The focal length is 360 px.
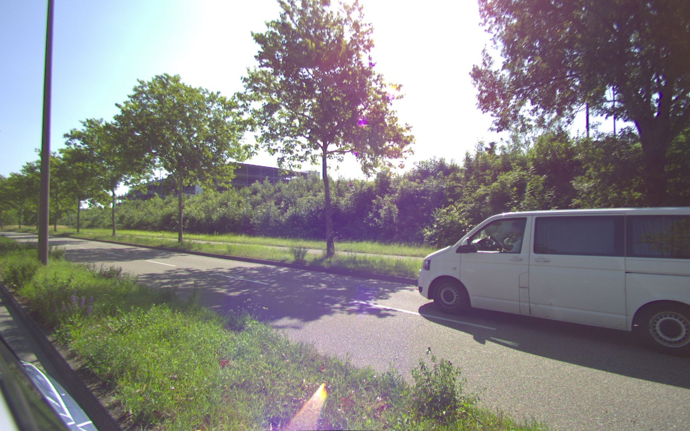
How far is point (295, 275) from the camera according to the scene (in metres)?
11.4

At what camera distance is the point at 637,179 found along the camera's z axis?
14.8 m

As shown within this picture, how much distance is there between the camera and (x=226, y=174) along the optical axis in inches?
1052

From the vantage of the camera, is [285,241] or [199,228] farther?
[199,228]

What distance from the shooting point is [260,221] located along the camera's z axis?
120ft

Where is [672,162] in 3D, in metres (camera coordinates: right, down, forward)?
(14.93, -2.26, 16.07)

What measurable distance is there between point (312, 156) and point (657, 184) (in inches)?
583

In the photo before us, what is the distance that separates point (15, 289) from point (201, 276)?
4.57m

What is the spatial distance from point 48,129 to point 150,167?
1846 centimetres

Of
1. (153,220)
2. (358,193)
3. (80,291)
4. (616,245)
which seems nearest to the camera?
(616,245)

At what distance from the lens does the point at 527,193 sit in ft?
77.4

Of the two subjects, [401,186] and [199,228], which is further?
[199,228]

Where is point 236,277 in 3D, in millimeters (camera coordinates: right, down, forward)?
(-3171, 1871, 10993)

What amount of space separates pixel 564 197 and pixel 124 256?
24.2 meters

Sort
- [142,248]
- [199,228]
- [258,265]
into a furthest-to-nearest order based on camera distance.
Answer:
[199,228], [142,248], [258,265]

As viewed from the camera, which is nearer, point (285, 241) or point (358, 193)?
point (285, 241)

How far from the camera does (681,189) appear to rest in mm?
13906

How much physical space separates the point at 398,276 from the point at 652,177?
13812 mm

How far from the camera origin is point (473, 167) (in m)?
28.7

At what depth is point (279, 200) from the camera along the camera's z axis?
4098 centimetres

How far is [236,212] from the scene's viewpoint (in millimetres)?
40897

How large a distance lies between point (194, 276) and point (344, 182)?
2528 centimetres

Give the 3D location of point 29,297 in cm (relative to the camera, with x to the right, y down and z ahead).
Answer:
(-526, 137, 607)
